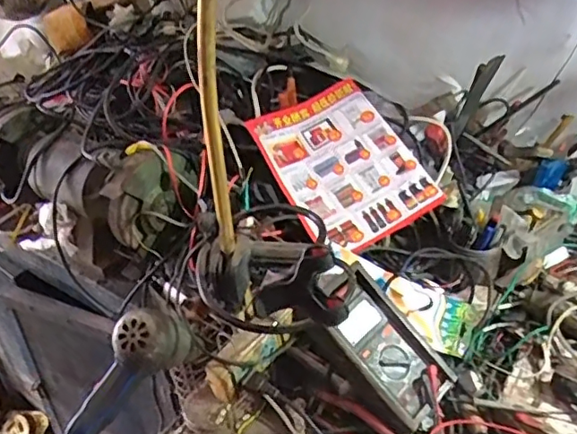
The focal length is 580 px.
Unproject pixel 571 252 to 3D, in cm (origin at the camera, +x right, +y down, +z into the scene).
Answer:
(44.4, 5.6, 90.9)

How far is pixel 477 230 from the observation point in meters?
0.876

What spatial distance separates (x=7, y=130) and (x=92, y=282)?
30.2cm

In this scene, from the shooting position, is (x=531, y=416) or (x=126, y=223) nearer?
(x=531, y=416)

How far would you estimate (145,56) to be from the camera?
1.033 m

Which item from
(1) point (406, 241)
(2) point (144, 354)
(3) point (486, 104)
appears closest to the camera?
(2) point (144, 354)

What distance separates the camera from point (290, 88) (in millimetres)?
1075

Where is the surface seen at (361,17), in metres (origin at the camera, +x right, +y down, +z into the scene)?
(0.152, -0.416, 1.206)

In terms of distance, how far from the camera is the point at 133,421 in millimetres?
1094

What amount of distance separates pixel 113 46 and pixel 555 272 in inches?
34.60

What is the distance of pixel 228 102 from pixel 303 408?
1.949ft

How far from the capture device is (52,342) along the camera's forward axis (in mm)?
1066

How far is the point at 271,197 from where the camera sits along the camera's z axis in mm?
867

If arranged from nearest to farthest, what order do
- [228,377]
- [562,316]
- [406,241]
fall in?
[228,377] < [562,316] < [406,241]

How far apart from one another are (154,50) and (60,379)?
65.7 cm

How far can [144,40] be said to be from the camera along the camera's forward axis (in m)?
1.068

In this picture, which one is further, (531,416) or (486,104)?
(486,104)

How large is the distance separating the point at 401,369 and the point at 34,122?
2.416ft

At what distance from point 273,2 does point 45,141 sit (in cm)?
58.0

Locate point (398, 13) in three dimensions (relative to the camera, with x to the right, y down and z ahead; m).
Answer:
(0.214, -0.397, 1.126)

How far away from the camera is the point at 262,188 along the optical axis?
87.0 cm

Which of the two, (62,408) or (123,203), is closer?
(123,203)

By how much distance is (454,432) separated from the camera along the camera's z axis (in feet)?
2.347
